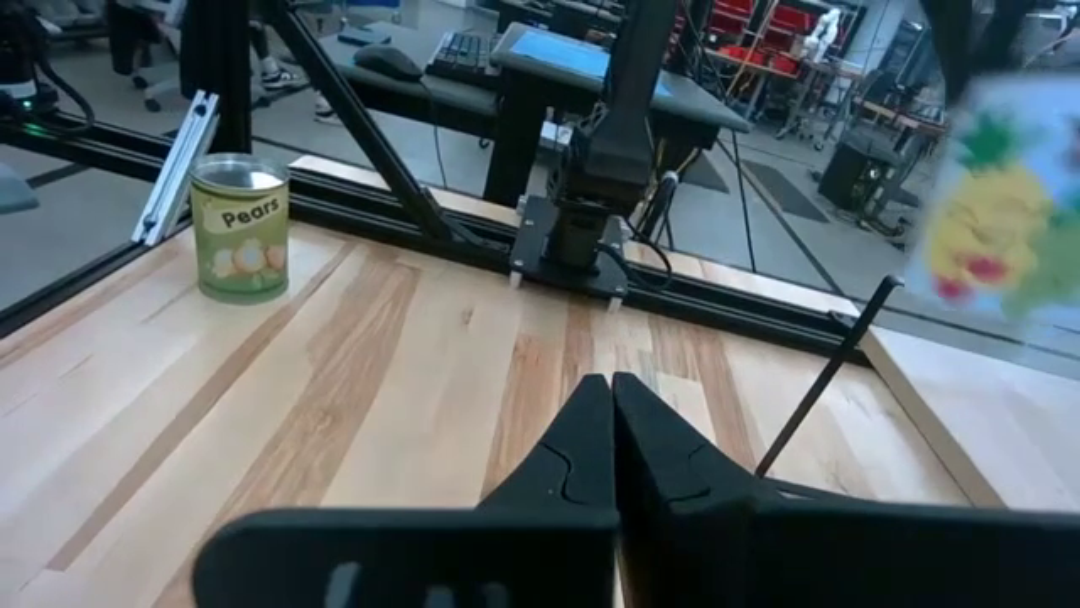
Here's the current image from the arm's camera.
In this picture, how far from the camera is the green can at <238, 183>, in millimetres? 403 mm
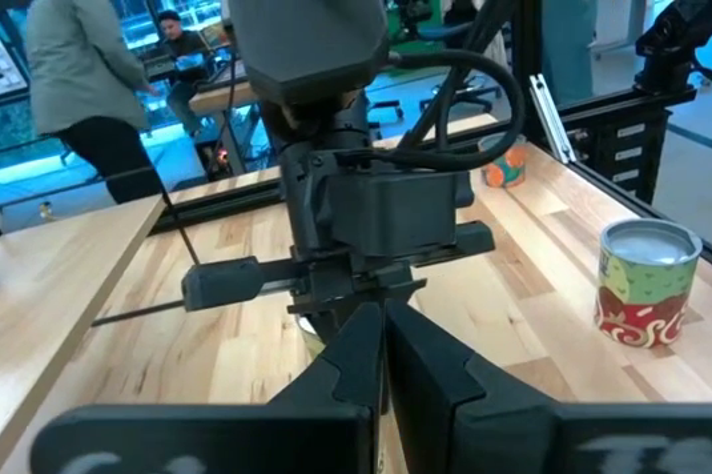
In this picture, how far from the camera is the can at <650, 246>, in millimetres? 341 mm
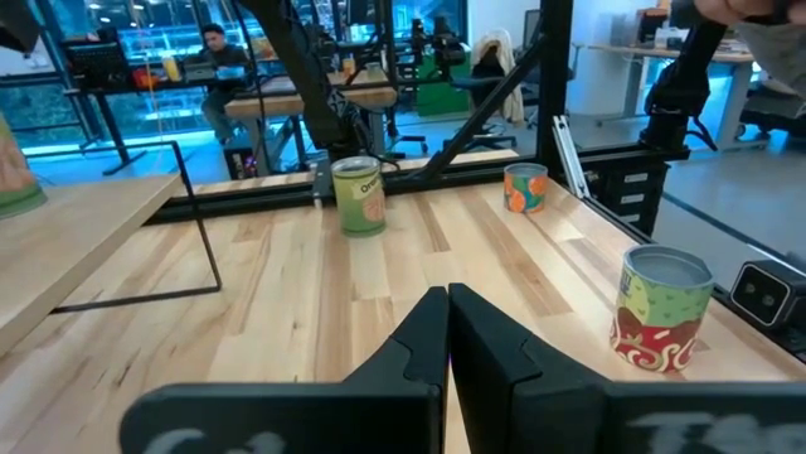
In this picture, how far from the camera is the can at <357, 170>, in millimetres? 565 mm
